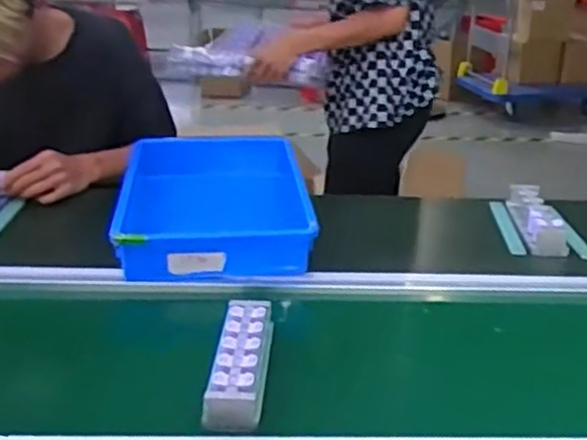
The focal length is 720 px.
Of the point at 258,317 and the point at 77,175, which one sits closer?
the point at 258,317

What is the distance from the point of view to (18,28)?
1.270m

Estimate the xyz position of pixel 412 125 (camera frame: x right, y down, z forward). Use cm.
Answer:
(29.9, -23.8, 178.3)

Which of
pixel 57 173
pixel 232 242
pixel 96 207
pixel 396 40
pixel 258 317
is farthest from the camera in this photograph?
pixel 396 40

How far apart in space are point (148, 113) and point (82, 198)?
9.01 inches

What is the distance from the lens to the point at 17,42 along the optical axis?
127.4 centimetres

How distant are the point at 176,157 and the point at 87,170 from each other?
208 millimetres

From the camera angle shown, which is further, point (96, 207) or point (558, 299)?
point (96, 207)

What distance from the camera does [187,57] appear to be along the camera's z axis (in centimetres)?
176.8

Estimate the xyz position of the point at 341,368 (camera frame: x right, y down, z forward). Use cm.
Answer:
(6.6, 19.8, 97.4)

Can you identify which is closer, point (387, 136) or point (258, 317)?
point (258, 317)

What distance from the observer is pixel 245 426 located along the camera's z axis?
0.794 metres

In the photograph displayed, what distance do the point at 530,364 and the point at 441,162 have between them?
1.476 meters

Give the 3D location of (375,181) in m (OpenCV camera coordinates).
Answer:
(0.205, -0.096, 1.787)

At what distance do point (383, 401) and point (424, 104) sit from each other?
984 millimetres

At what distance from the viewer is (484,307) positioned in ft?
3.219

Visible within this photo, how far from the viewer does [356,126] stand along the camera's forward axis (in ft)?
5.683

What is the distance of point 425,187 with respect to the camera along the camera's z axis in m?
2.384

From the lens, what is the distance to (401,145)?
1803 mm

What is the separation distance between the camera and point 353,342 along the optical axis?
99.3cm

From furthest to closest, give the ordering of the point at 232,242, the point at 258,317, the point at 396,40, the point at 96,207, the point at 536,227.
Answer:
1. the point at 396,40
2. the point at 96,207
3. the point at 536,227
4. the point at 232,242
5. the point at 258,317

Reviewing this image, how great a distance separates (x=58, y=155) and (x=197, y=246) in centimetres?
44.1

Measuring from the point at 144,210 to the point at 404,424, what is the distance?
0.594 meters
